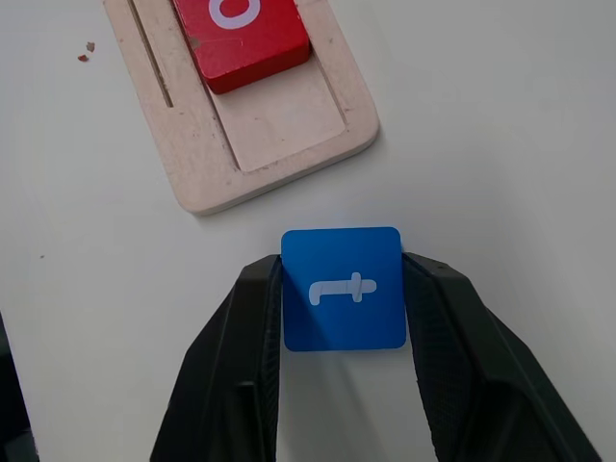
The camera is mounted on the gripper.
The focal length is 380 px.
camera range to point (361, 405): 11.0 cm
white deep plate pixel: no white deep plate visible
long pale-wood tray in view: yes
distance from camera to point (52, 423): 11.2 cm
